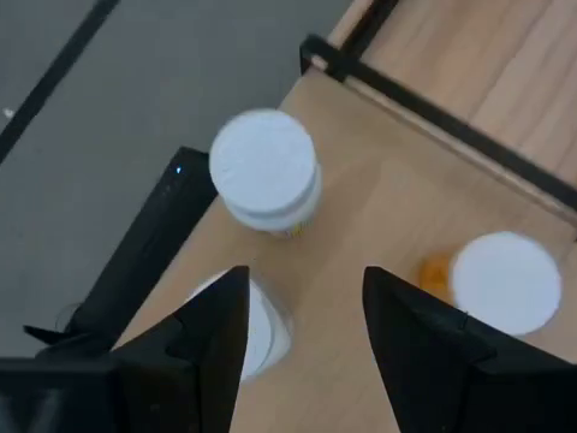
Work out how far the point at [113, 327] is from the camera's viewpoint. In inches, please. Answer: 28.8
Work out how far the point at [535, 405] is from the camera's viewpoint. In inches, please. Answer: 1.9
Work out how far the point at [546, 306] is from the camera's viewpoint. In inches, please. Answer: 6.6
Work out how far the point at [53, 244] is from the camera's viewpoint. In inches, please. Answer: 49.5
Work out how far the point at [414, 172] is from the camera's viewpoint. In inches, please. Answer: 9.7
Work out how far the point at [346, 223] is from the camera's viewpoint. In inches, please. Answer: 9.6
